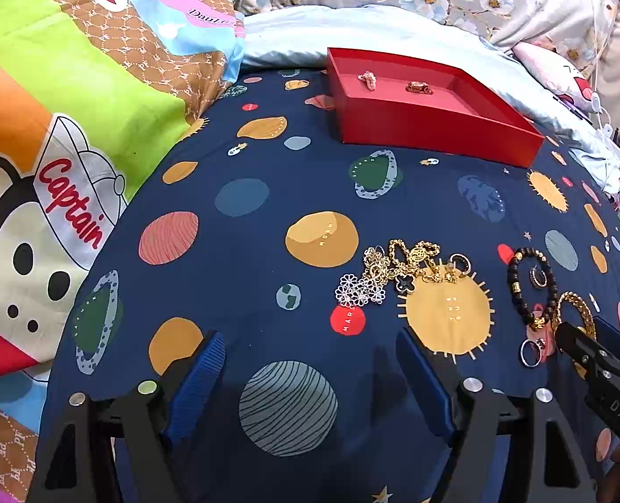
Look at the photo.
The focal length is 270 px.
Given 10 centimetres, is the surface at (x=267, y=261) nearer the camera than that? Nope.
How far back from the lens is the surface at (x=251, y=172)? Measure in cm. It's 21.3 centimetres away.
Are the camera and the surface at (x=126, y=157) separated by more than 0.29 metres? Nope.
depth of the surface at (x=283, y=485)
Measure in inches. The camera is 3.5 inches from the surface at (x=283, y=485).
